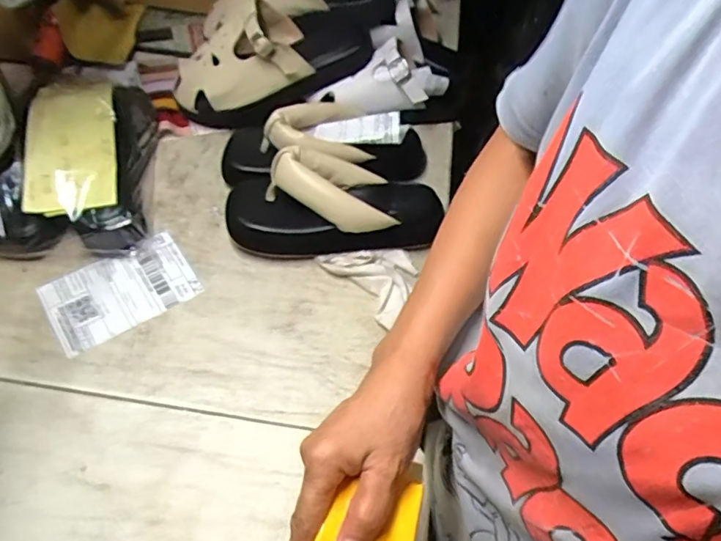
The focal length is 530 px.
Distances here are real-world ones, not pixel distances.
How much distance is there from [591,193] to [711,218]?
0.043m

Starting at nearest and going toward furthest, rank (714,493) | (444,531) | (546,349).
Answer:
(714,493) → (546,349) → (444,531)

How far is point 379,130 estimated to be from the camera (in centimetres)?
63.6

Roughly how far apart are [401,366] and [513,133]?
6.38 inches

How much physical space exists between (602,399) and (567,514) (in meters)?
0.085

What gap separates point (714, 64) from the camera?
175 mm

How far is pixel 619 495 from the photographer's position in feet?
0.698

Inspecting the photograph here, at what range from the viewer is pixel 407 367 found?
336 mm

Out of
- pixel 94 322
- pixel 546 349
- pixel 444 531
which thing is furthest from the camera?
pixel 94 322

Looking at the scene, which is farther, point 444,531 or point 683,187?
point 444,531

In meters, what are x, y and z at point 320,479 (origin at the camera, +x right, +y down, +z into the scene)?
(-0.023, 0.119, 0.304)

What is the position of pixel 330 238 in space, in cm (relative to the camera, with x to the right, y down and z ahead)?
(-3.3, -3.6, 59.6)

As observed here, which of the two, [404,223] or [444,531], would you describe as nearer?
[444,531]

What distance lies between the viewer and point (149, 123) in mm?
670

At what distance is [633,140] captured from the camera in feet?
0.631

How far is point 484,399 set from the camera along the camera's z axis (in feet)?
0.931

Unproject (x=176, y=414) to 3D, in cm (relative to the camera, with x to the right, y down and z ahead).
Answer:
(-17.7, 13.9, 51.3)

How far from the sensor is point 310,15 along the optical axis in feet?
2.384

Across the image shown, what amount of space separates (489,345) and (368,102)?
0.508 metres

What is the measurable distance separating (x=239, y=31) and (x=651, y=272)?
0.619 meters

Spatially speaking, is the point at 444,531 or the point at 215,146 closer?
the point at 444,531

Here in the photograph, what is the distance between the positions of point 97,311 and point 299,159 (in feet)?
0.875

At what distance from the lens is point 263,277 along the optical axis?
60.6 cm
